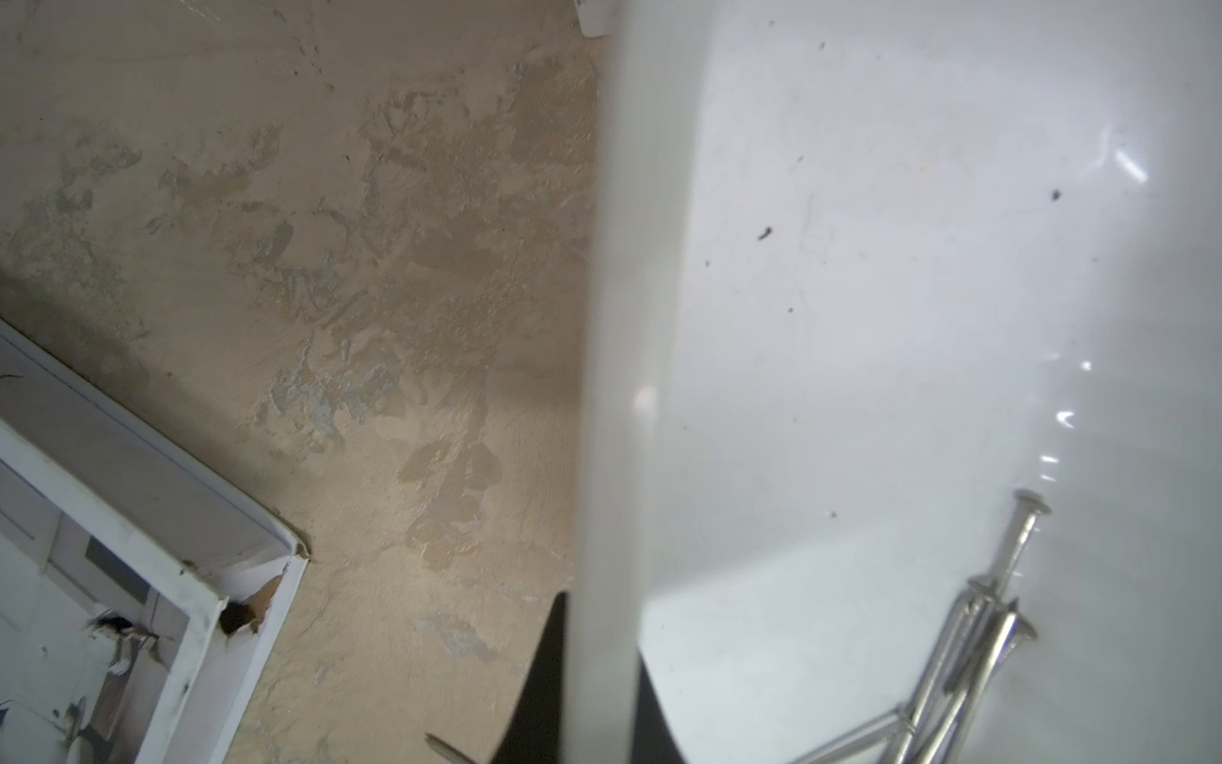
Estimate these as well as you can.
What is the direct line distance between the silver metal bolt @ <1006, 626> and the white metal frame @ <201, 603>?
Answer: 27.5 centimeters
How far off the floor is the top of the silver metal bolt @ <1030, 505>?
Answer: 2.4 centimeters
